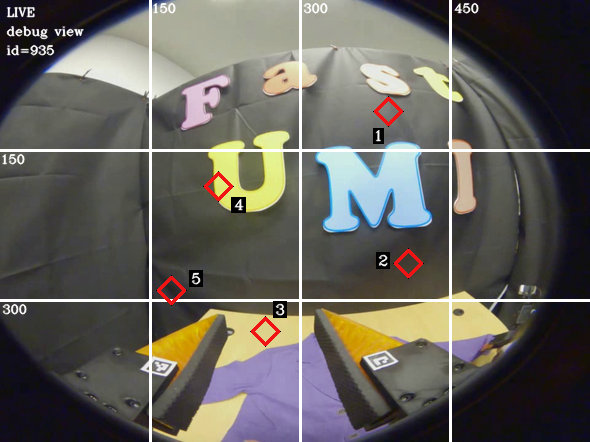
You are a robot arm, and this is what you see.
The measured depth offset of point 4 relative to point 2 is 13cm.
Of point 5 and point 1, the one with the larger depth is point 5.
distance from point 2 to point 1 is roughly 67cm
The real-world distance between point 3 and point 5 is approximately 61cm.
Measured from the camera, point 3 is 61cm away.
